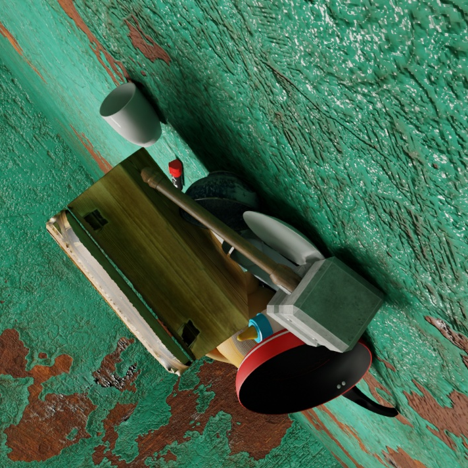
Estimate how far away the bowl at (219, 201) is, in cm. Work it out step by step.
Endpoints: (180, 211), (257, 210)
True size ≈ 10.7 cm
Size in the image = sqrt((257 - 180)^2 + (211 - 210)^2) = 77 px
Focal length ≈ 600 px
Distance from the camera = focal length * true size / size in the image = 600 * 10.7 / 77 = 83.4 cm
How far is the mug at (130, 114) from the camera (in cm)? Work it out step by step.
Endpoints: (111, 91), (154, 143)
True size ≈ 10.9 cm
Size in the image = sqrt((154 - 111)^2 + (143 - 91)^2) = 67 px
Distance from the camera = focal length * true size / size in the image = 600 * 10.9 / 67 = 97.6 cm
